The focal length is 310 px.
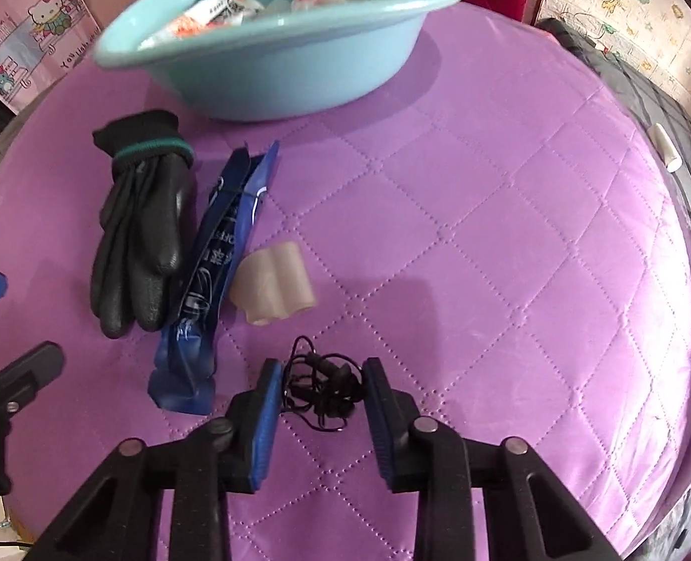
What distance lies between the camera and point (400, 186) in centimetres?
16.9

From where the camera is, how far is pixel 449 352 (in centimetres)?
13.8

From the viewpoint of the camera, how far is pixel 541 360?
0.132 m

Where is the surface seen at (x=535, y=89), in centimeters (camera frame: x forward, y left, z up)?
(19.6, -17.4, 17.1)

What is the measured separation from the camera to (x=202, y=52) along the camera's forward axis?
9.2 centimetres

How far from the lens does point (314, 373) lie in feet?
0.388

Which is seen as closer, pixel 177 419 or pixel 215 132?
pixel 177 419

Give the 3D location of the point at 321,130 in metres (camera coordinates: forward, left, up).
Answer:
(0.187, 0.014, 0.100)

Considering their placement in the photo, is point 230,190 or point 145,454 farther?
point 230,190

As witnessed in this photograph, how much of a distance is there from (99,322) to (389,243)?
0.612ft

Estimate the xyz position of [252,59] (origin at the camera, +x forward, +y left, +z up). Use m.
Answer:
(0.116, 0.042, 0.108)

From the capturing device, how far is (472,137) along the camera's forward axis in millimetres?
179

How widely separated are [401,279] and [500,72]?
225 mm

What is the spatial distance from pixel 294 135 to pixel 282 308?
121 millimetres

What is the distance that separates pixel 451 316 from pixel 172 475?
0.133m

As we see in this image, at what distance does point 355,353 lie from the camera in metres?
0.141

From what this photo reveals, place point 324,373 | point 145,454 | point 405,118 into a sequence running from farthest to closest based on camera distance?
point 405,118, point 324,373, point 145,454

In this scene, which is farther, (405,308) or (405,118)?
(405,118)

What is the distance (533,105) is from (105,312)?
34.1cm

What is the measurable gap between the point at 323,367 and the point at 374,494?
0.231 feet

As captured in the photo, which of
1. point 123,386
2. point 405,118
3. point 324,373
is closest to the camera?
point 324,373

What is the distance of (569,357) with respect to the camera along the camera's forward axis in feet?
0.429

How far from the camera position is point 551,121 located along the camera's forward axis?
18.3cm
